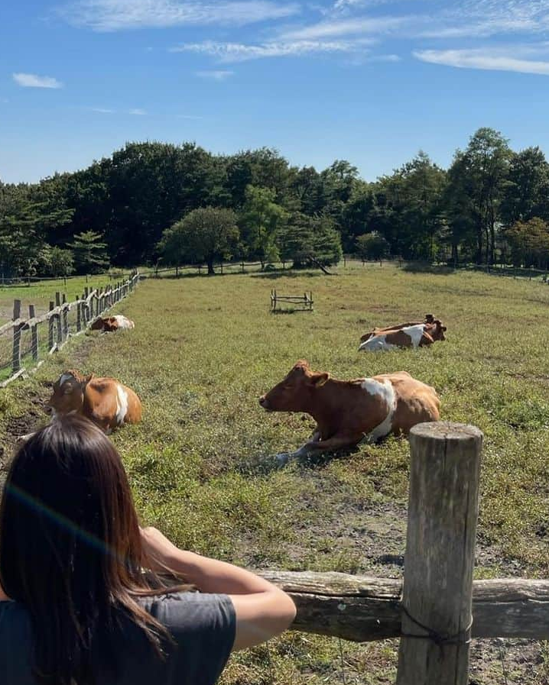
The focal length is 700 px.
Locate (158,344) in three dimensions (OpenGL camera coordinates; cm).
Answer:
(-269, -3, -1668)

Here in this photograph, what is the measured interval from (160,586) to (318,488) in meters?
5.57

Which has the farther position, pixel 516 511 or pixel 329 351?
pixel 329 351

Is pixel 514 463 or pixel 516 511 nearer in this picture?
pixel 516 511

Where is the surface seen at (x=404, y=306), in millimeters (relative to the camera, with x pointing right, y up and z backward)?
(5105, 1423, -27242)

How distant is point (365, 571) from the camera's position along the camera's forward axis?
5.23 m

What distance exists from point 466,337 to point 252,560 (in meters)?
13.1

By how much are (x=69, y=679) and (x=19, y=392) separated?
33.3 ft

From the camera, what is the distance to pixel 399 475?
7.38m

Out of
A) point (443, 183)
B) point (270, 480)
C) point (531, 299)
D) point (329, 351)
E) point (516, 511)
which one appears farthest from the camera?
point (443, 183)

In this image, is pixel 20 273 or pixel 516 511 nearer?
pixel 516 511

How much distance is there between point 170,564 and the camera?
180cm

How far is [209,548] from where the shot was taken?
555 cm

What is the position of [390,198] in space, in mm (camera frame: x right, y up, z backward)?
(12998, 16127, -77076)

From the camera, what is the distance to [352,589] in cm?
223

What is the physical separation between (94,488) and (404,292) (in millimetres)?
33333

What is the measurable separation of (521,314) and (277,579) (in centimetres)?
2310

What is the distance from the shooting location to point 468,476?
184 centimetres

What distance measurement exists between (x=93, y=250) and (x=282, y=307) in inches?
1586

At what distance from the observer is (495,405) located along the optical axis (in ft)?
32.1

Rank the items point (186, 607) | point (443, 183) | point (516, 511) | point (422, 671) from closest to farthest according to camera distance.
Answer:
point (186, 607) → point (422, 671) → point (516, 511) → point (443, 183)

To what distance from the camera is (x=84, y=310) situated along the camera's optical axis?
21623 millimetres

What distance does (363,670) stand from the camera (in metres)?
4.14
